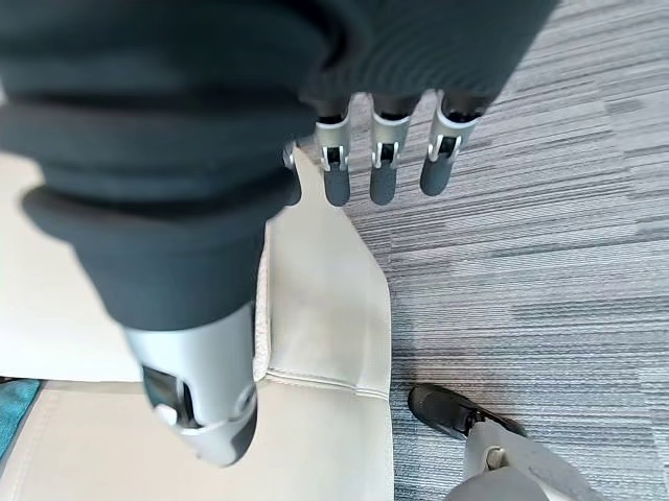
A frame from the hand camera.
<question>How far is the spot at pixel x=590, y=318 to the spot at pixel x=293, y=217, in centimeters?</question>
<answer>55.0 cm.</answer>
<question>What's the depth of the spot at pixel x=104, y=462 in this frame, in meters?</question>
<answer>0.286 m.</answer>
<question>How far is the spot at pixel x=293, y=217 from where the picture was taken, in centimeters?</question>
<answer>28.1 cm.</answer>
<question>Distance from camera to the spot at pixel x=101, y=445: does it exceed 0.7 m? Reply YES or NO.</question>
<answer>NO.</answer>
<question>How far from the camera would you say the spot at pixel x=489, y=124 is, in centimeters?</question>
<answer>72.0 cm.</answer>
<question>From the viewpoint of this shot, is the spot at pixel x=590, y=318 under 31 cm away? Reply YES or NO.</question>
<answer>NO.</answer>
